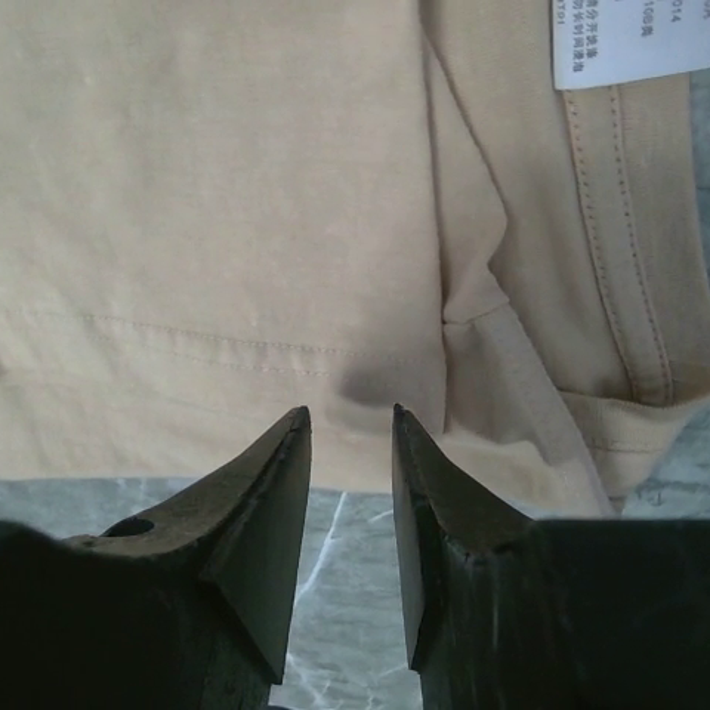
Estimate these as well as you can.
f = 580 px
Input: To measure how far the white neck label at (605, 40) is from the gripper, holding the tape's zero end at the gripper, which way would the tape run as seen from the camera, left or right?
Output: right
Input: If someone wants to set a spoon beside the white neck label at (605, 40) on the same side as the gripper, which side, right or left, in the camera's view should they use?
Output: left
